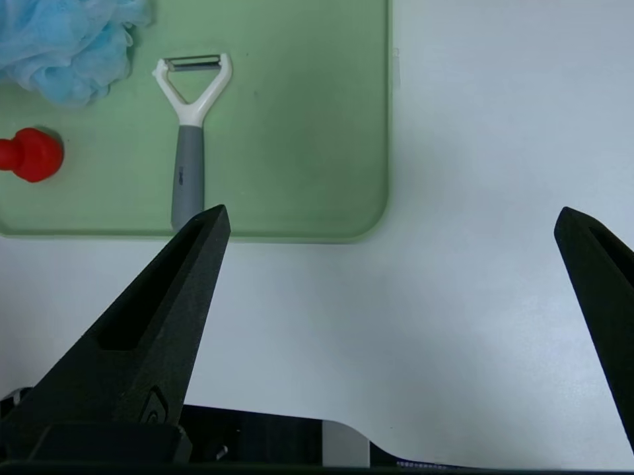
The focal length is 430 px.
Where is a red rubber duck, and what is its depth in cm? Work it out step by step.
Location: (25, 156)
Edge pixels: (15, 174), (34, 128)
Size in the image = sqrt((34 - 15)^2 + (174 - 128)^2) = 50 px
Real size ≈ 4.3 cm
Depth = focal length * real size / size in the image = 430 * 4.3 / 50 = 37.0 cm
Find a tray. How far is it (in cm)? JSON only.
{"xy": [298, 121], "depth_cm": 32.8}
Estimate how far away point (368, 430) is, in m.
0.330
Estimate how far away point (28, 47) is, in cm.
28.5
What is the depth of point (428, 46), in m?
0.304
